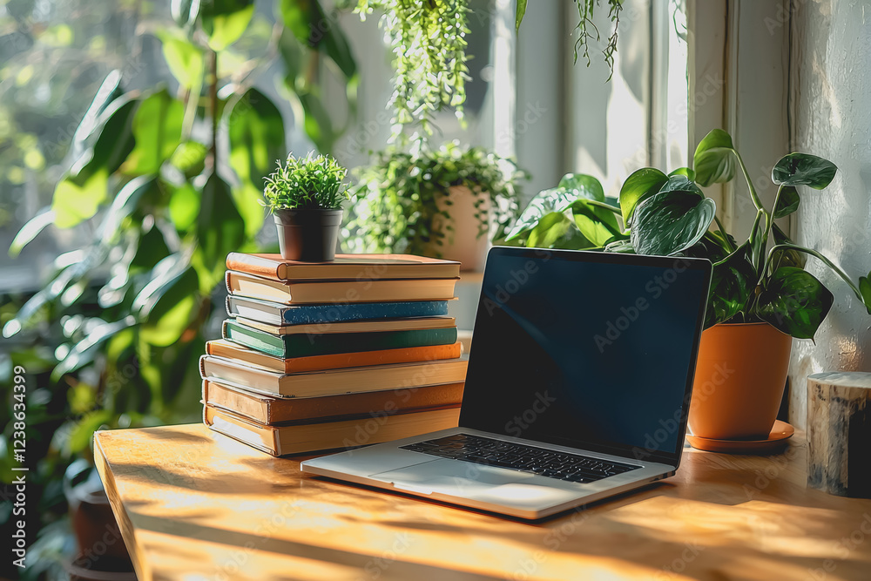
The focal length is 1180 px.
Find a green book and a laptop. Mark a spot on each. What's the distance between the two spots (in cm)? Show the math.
Green book: at (334, 340), depth ≈ 115.1 cm
Laptop: at (559, 387), depth ≈ 111.7 cm
Offset in the image plane ≈ 22.0 cm
Depth offset = 115.1 − 111.7 = 3.4 cm
Total distance = √(offset in the image plane² + depth offset²) = √(22.0² + 3.4²) = 22.3 cm
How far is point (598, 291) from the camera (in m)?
1.111
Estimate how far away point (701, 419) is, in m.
1.144
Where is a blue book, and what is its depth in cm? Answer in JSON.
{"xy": [329, 310], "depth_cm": 115.4}
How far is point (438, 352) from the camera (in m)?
1.220
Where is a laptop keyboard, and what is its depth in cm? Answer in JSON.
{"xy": [521, 458], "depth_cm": 105.4}
